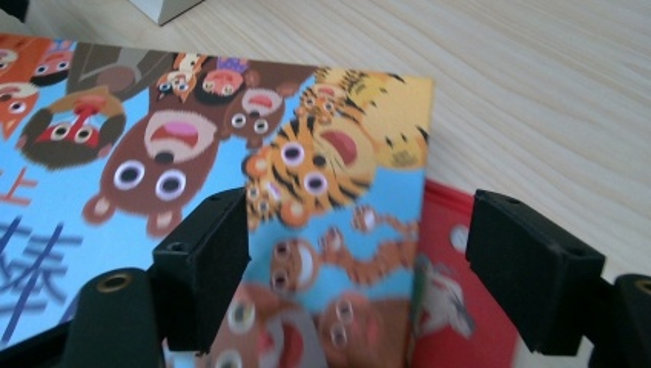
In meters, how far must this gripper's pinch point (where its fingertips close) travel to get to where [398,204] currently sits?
0.02

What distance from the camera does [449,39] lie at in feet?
0.65

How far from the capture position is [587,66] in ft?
0.59

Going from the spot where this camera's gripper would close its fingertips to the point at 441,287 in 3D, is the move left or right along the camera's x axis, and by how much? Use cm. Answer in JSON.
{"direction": "right", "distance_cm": 3.4}

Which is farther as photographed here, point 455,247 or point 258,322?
point 455,247

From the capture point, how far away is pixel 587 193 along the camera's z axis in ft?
0.48

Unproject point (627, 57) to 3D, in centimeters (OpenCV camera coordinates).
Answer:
(16.4, -6.9, 18.0)

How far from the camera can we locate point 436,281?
12.4cm

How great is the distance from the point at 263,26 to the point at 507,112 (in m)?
0.16

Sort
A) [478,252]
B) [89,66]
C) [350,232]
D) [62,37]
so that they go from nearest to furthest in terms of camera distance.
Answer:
[478,252]
[350,232]
[89,66]
[62,37]

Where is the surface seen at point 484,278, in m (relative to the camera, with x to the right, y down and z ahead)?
(0.042, 0.025, 0.087)

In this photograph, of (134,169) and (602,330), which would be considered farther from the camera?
(134,169)

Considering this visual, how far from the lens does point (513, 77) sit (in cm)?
18.0

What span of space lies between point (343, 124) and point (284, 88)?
31 millimetres

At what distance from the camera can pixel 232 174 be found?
0.12m

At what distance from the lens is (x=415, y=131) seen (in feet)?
0.42

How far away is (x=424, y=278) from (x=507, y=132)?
90mm

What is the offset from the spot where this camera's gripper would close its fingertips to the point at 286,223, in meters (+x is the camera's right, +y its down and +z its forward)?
(-0.022, 0.005, 0.001)

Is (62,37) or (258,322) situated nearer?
(258,322)

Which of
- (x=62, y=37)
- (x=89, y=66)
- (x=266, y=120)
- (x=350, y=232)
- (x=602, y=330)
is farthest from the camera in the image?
(x=62, y=37)

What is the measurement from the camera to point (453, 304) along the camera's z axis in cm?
11.9

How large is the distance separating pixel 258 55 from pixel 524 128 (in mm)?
153

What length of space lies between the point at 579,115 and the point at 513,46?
5.5 cm

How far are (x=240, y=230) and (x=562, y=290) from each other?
0.229ft

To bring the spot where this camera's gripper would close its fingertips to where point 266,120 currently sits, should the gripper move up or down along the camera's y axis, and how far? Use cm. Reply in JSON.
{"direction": "up", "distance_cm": 3.4}

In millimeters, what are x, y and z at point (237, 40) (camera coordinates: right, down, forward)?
(-55, -92, 211)

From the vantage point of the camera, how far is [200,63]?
15.0 cm
